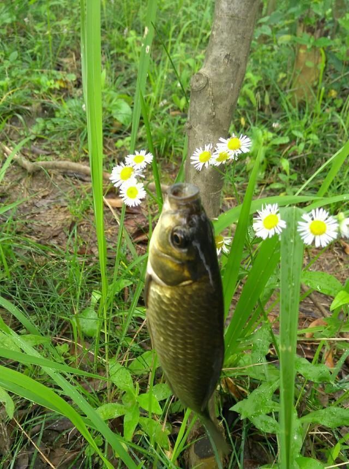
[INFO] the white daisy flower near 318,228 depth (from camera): 13 inches
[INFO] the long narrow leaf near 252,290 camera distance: 14 inches
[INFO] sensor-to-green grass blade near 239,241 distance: 14 inches
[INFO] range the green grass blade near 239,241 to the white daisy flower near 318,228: 2 inches
